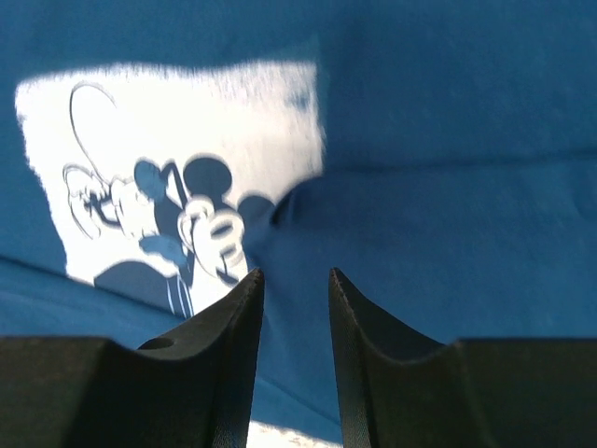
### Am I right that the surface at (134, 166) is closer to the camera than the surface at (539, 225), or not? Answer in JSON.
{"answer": false}

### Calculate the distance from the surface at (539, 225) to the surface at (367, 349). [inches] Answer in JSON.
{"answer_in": 5.0}

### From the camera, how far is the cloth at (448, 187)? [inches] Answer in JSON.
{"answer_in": 6.2}

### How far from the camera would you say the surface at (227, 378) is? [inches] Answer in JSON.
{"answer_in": 2.9}

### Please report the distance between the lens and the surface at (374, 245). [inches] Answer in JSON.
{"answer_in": 7.1}

